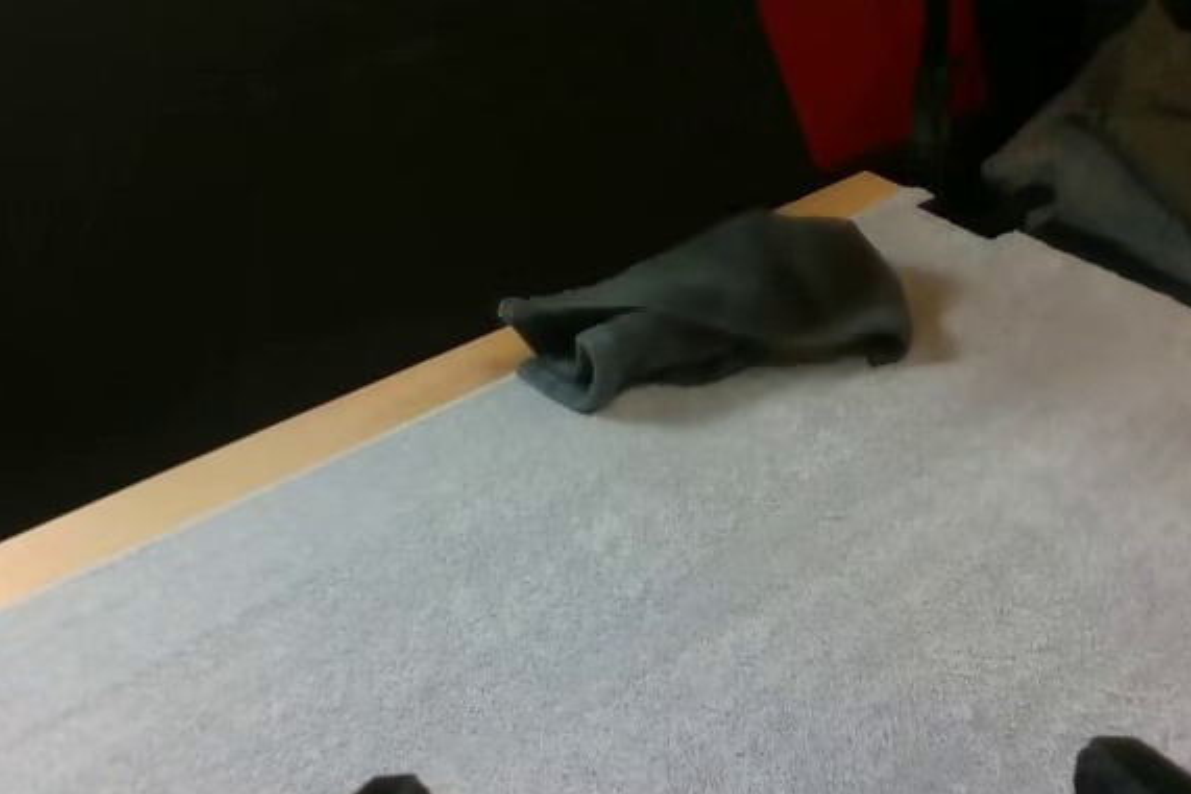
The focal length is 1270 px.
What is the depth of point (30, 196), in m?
0.710
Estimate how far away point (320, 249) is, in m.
0.791
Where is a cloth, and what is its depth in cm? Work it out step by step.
Location: (768, 290)
Endpoints: (521, 336), (894, 274)
Apparent size = √((894 − 521)² + (336 − 274)²) = 378 px
Actual size ≈ 22.8 cm
Depth = focal length × actual size ÷ apparent size = 1270 × 22.8 ÷ 378 = 76.6 cm
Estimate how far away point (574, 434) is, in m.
0.699
